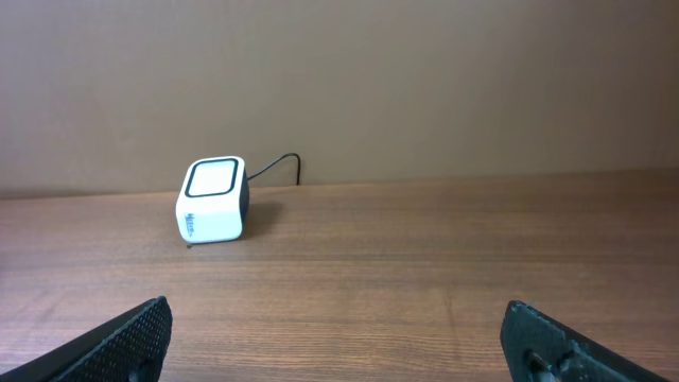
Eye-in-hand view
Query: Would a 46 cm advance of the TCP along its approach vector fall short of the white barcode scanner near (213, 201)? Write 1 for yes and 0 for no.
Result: 0
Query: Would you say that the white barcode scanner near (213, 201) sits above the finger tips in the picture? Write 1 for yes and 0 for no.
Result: 1
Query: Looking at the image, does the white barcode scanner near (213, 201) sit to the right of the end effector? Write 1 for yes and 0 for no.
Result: 0
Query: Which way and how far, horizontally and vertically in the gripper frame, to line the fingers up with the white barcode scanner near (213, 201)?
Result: left 17.1 cm / down 13.9 cm
